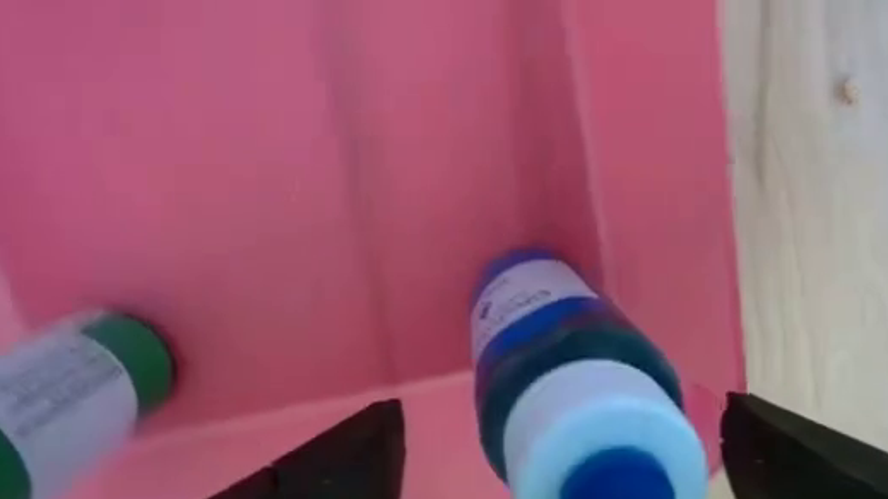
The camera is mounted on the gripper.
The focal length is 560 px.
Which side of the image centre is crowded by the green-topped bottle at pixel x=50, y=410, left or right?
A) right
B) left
B

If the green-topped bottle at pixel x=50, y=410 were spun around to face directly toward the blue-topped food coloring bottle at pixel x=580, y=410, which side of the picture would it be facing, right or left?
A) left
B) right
B

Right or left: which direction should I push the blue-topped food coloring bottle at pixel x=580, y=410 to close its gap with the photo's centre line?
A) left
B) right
A

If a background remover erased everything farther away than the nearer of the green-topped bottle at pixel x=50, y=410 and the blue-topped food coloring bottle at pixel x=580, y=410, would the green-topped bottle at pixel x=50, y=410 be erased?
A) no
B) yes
B

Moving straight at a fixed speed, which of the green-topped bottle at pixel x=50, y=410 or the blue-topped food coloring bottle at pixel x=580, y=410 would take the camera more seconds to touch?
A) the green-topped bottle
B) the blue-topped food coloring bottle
A

